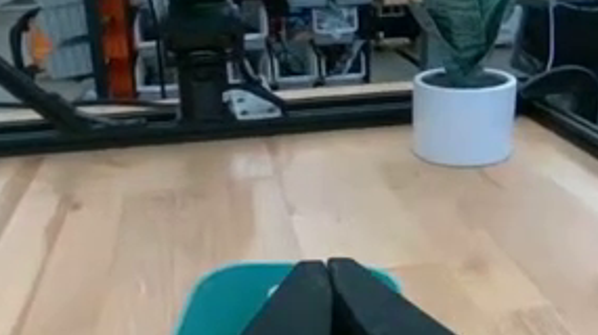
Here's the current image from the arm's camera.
Determine whether the surface at (552, 266) is located at a distance greater than 90 cm from the camera.
A. No
B. Yes
A

How far apart are the surface at (550, 114) and the surface at (542, 252) in real space, point to point?
A. 66 cm
B. 44 cm
C. 30 cm
C

Now find how far the surface at (554, 19) is from the surface at (45, 164).
A. 126 cm
B. 269 cm
B

What is the direct line distance between the surface at (426, 319) and the surface at (552, 266)?
A. 16 cm
B. 42 cm
C. 26 cm
D. 69 cm
B

i need the depth for the surface at (554, 19)
A. 446 cm
B. 293 cm
C. 679 cm
B

